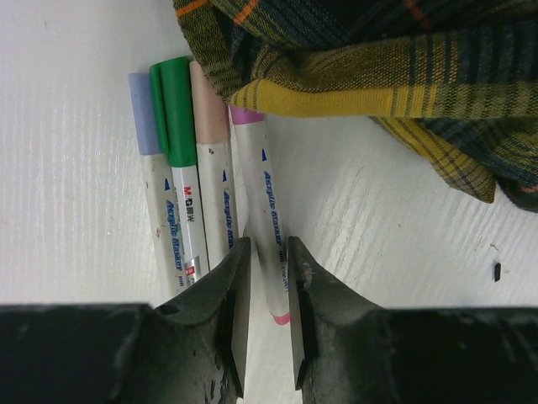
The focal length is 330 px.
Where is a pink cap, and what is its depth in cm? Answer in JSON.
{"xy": [241, 115], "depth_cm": 12.5}
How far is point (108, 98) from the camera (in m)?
0.131
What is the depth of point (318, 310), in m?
0.071
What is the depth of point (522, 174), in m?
0.087
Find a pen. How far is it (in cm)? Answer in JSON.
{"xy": [212, 124], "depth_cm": 12.7}
